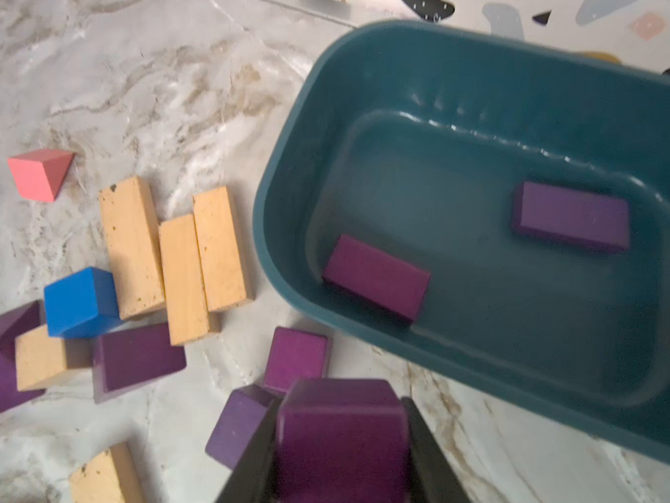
Q1. Suppose someone insists the purple cube at (340,419) is not farther from the camera than the purple brick at (560,214). Are they wrong or right?
A1. Right.

Q2. With the origin at the purple brick at (560,214) and x increasing to the left in the image, is the purple cube at (340,419)'s x coordinate negative or positive?
A2. Positive.

Q3. Relative to the purple brick at (560,214), does the purple cube at (340,419) belong to the background or the foreground of the shot?
A3. The foreground.

Q4. If the teal-blue storage bin at (658,345) were slid straight up to the top edge of the photo, would it still be in the right half?
A4. Yes.

Q5. Would moving the purple cube at (340,419) a bit to the right, as the camera sees it, bring it sideways closer to the purple brick at (560,214)?
A5. Yes.

